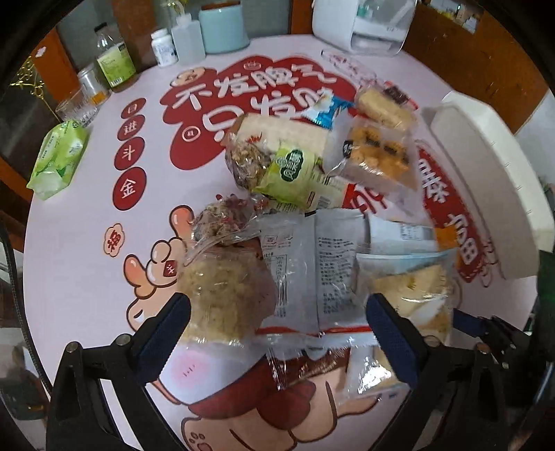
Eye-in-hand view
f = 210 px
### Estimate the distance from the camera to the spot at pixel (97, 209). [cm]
20.3 cm.

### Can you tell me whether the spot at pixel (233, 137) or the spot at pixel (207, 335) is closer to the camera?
The spot at pixel (207, 335).

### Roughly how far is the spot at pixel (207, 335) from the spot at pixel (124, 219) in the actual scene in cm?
16.4 cm.

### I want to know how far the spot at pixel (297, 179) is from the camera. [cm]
18.0 cm.

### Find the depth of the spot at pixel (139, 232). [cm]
19.5 cm.

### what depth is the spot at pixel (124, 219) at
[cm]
19.9 cm.

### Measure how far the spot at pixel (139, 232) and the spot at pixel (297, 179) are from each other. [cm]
17.0 cm.

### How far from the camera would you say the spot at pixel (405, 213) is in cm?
20.9 cm.

